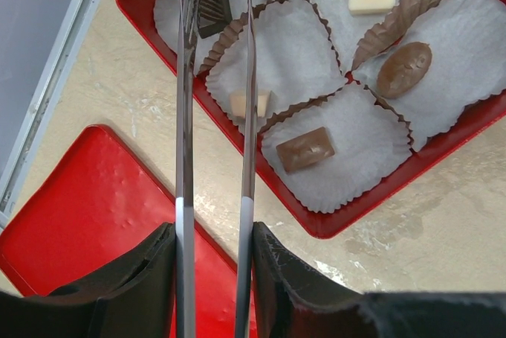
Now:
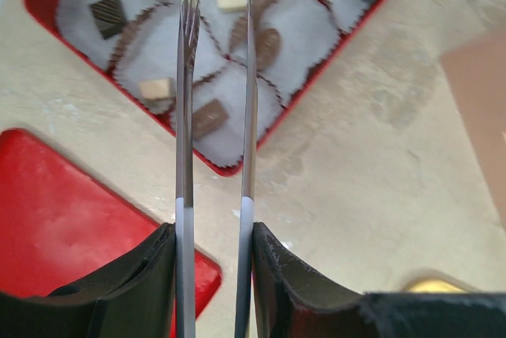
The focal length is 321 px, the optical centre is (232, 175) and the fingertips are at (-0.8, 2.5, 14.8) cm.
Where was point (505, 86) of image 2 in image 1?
out of view
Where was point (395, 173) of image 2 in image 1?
out of view
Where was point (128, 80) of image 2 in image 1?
[220, 88]
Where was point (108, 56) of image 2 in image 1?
[203, 60]
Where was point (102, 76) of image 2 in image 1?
[193, 80]
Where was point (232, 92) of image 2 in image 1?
[346, 121]
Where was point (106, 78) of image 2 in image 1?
[196, 84]
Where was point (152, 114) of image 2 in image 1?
[239, 131]
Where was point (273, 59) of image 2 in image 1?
[413, 86]
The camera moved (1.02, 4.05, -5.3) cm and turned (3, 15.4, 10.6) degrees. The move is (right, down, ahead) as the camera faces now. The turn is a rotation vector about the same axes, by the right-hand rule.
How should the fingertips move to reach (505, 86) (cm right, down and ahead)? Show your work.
Same point in image 1: out of view, so can't triangulate
Depth by eye ≈ 25.3 cm
Right of the camera ≈ 21.9 cm
Down from the camera ≈ -7.1 cm
From the fingertips = (right, down, depth) - fingertips = (21.9, -7.1, 25.3) - (-0.8, 2.5, 14.8) = (22.7, -9.6, 10.5) cm
If I closed now, would that point be between the fingertips? no
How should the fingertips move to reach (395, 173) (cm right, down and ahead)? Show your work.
Same point in image 1: out of view, so can't triangulate
Depth by eye ≈ 32.0 cm
Right of the camera ≈ 16.5 cm
Down from the camera ≈ -0.1 cm
From the fingertips = (right, down, depth) - fingertips = (16.5, -0.1, 32.0) - (-0.8, 2.5, 14.8) = (17.3, -2.6, 17.2) cm
If I closed now, would that point be between the fingertips? no
